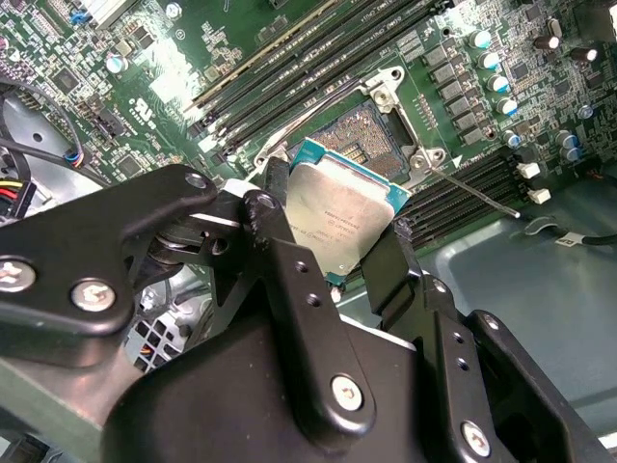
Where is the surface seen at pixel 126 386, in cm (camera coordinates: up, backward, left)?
(-2.6, -6.2, 2.9)

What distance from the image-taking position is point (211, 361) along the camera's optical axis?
0.213ft

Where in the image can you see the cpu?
(341, 206)

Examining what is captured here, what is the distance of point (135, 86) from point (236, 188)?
0.14m

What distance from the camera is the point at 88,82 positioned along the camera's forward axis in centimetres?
22.1

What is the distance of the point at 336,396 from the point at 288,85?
0.19m

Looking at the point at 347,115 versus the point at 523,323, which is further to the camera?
the point at 347,115

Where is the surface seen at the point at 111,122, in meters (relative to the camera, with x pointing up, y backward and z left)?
(0.066, -0.231, 0.120)

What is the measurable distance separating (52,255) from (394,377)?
2.78 inches

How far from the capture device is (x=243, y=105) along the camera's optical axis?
8.70 inches

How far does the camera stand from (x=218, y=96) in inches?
8.67

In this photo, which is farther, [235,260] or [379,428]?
[235,260]

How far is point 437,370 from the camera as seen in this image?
83mm

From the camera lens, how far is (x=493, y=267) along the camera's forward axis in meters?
0.23

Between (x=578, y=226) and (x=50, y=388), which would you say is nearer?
(x=50, y=388)

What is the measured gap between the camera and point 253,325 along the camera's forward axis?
77 mm

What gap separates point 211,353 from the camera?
0.07 m

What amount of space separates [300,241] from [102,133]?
16.4 centimetres
